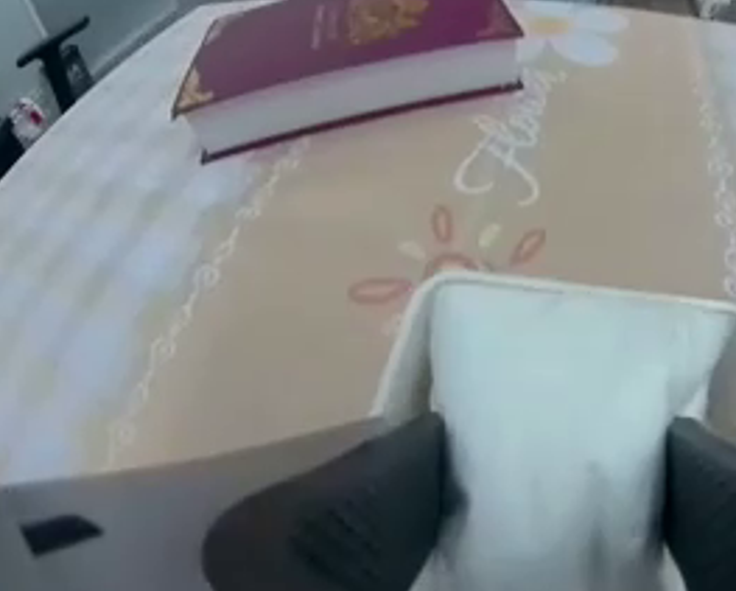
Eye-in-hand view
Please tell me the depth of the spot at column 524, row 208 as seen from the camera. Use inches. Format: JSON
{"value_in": 9.3}

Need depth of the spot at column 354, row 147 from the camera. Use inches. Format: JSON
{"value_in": 12.3}

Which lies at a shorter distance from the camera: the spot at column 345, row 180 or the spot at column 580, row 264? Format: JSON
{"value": "spot at column 580, row 264"}

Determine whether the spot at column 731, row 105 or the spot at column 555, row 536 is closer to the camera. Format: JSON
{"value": "spot at column 555, row 536"}

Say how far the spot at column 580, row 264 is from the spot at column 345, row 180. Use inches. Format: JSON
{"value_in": 6.6}

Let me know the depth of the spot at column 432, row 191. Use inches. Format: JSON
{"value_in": 10.4}

